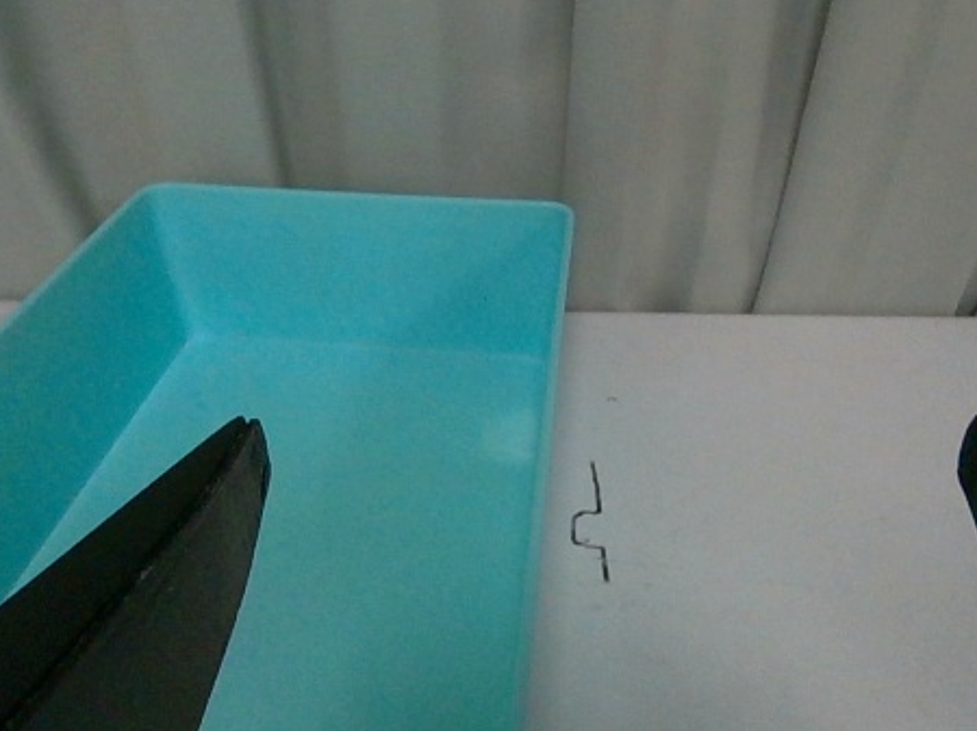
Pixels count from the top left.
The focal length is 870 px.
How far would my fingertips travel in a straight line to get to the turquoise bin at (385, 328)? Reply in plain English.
41.7 centimeters away.
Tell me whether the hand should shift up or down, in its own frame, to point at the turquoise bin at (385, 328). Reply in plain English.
Go down.
